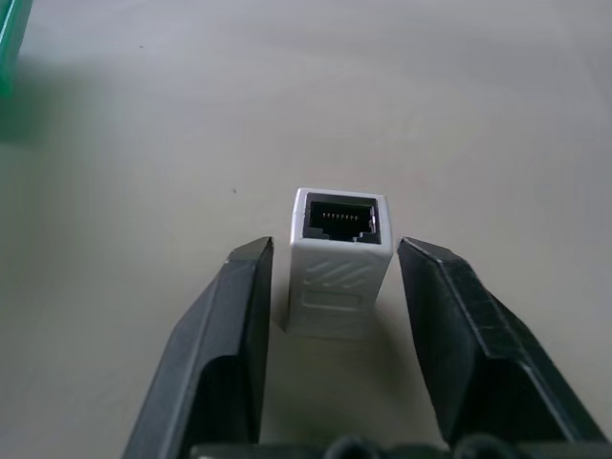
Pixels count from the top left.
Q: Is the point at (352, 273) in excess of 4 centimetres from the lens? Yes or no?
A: Yes.
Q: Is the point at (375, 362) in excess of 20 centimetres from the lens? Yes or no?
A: No.
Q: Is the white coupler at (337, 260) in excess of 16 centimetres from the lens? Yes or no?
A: No.
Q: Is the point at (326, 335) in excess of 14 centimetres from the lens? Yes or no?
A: No.
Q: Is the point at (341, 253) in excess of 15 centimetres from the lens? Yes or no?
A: No.
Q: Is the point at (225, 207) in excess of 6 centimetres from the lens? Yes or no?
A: Yes.
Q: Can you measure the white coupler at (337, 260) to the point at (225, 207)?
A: 5.9 centimetres.
